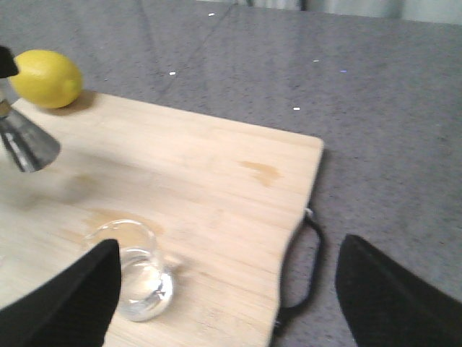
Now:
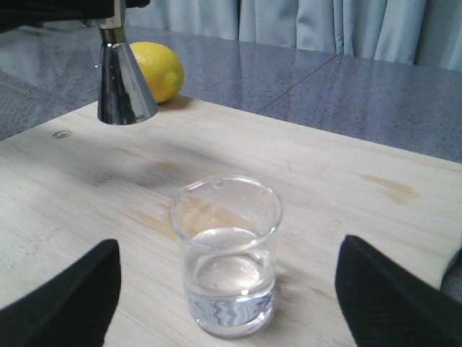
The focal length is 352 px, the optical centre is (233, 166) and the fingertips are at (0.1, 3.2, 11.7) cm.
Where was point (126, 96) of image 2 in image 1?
[31, 153]
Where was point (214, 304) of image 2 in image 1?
[131, 302]
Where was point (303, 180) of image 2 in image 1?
[196, 175]
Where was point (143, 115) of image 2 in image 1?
[49, 158]
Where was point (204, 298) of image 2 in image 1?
[123, 300]
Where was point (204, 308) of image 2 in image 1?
[125, 306]
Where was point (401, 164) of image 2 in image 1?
[272, 145]
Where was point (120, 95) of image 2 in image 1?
[24, 151]
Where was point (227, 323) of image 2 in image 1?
[142, 312]
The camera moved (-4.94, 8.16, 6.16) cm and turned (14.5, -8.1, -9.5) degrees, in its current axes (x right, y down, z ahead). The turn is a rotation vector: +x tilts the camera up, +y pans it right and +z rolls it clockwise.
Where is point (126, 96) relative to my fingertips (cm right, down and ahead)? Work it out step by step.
Same point in image 1: (31, 153)
Lens distortion: small
With the camera's turn undone = (31, 153) rotated by (-14.5, 8.1, 9.5) degrees = (88, 213)
Parallax in y = 213 - 96 = 117 px
Pixels from centre = 213 - 166 = 47 px
Depth = (focal length × move down - pixels from centre × move ahead) / parallax = (352 × 8.16 - 47 × 6.16) / 117 = (2872.32 - 289.52) / 117 = 2582.8 / 117 = 22.1 cm
Right of the camera = (x - centre x) × depth / focal length = (126 - 233) × 22.1 / 352 = -6.7 cm
Down from the camera = (y - centre y) × depth / focal length = (96 - 166) × 22.1 / 352 = -4.4 cm
Offset = (right, down, depth) - fingertips = (-6.7, -4.4, 22.1) - (0.1, 3.2, 11.7) = (-6.8, -7.6, 10.4) cm
Would closing now pinch that exact spot? no
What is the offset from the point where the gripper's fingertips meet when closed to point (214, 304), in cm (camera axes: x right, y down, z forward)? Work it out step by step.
Same point in image 1: (131, 302)
Lens distortion: small
With the camera's turn undone = (131, 302) rotated by (-14.5, 8.1, 9.5) degrees = (143, 392)
Parallax in y = 392 - 304 = 88 px
Pixels from centre = 392 - 166 = 226 px
Depth = (focal length × move down - pixels from centre × move ahead) / parallax = (352 × 8.16 - 226 × 6.16) / 88 = (2872.32 - 1392.16) / 88 = 1480.16 / 88 = 16.8 cm
Right of the camera = (x - centre x) × depth / focal length = (214 - 233) × 16.8 / 352 = -0.9 cm
Down from the camera = (y - centre y) × depth / focal length = (304 - 166) × 16.8 / 352 = 6.6 cm
Offset = (right, down, depth) - fingertips = (-0.9, 6.6, 16.8) - (0.1, 3.2, 11.7) = (-1.0, 3.4, 5.1) cm
Would closing now pinch that exact spot? no
